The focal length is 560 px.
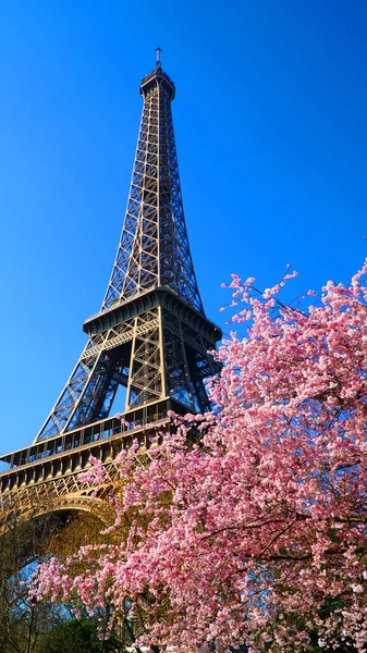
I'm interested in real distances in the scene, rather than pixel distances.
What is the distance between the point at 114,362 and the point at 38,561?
889 inches

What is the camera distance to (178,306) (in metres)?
43.3

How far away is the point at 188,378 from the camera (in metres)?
37.5

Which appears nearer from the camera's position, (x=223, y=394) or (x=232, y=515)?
(x=232, y=515)

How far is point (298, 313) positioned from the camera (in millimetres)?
9703

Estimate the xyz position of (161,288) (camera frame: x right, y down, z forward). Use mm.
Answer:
(-1622, -2798, 41656)

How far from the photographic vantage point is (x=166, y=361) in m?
37.5

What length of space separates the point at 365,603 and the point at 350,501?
1823 mm

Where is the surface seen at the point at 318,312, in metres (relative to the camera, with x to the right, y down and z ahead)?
(2.25, -0.23, 9.32)

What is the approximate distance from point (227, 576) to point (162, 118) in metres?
60.8

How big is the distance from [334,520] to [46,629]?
1514cm

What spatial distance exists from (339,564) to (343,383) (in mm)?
2983

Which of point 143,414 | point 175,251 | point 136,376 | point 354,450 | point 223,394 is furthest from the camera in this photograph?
point 175,251

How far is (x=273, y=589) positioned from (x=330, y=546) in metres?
1.39

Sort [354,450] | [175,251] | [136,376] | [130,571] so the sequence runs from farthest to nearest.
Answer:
[175,251] → [136,376] → [130,571] → [354,450]

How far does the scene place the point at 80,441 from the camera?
1405 inches

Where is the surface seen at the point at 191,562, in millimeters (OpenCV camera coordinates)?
(119, 3685, 8742)

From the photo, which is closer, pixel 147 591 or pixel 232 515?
pixel 232 515

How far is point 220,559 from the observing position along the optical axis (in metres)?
8.56

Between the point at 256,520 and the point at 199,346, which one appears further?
the point at 199,346

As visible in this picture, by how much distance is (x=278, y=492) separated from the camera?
28.5ft

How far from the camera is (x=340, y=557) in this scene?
871 centimetres

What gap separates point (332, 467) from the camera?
7.64m
